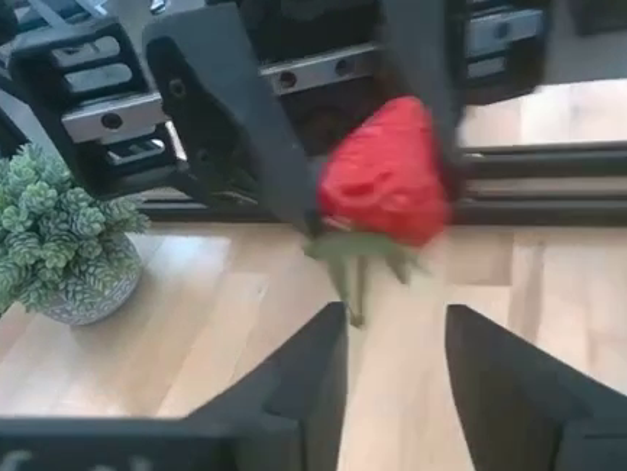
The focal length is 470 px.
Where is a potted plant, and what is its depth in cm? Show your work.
Location: (34, 239)
Edges: (39, 146), (45, 313)
Apparent span = sqrt((45 - 39)^2 + (313 - 146)^2) = 167 px
Real span ≈ 12.3 cm
Depth = focal length * real span / apparent span = 470 * 12.3 / 167 = 34.6 cm
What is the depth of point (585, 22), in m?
1.719
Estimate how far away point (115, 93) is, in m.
0.158
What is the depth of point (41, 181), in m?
0.328
